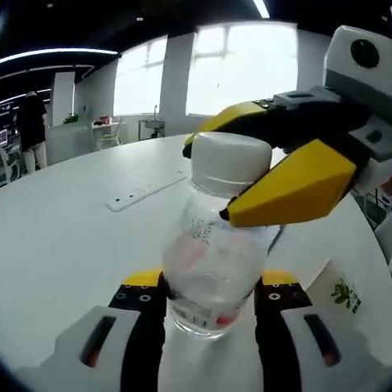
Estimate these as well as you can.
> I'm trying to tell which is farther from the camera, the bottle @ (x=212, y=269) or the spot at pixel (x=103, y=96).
spot at pixel (x=103, y=96)
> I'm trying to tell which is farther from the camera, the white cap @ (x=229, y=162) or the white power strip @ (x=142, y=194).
white power strip
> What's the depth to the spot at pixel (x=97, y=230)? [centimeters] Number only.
26.4
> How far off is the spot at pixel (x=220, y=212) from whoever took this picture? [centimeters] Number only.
6.3
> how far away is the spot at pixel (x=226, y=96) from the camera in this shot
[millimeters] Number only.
2332
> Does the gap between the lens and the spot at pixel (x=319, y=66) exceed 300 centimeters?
Nope
